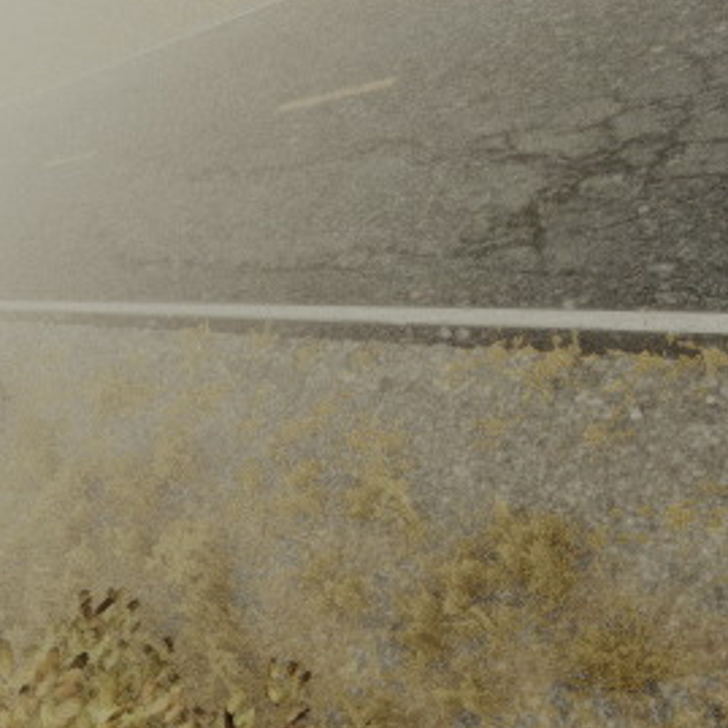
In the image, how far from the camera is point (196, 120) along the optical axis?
46.5 ft

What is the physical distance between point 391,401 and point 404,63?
526 cm

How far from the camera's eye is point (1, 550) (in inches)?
378

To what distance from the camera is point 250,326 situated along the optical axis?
10051 mm

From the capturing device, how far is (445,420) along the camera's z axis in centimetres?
781

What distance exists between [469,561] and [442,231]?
367cm

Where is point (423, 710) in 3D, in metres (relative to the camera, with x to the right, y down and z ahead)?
(0.34, 2.37, 6.42)

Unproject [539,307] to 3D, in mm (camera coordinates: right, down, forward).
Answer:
(1429, -521, 7769)

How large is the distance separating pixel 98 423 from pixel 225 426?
93.0 inches

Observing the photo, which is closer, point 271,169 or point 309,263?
point 309,263

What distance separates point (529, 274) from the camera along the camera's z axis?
26.3 feet

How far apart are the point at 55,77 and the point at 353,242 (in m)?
16.6

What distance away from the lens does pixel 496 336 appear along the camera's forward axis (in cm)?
792

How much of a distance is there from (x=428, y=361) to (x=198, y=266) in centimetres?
433

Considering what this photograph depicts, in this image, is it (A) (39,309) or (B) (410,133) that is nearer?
(B) (410,133)

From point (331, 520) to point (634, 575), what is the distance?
8.51ft

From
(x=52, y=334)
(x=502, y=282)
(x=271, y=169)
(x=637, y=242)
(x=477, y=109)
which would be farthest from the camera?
(x=52, y=334)

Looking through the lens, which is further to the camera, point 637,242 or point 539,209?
point 539,209

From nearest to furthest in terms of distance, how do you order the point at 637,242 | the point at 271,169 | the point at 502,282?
1. the point at 637,242
2. the point at 502,282
3. the point at 271,169

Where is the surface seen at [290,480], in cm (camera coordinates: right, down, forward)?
(-73, 105, 818)

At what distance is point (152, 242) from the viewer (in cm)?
1248

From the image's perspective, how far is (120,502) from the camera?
8940mm

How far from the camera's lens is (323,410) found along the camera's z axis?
28.2 ft
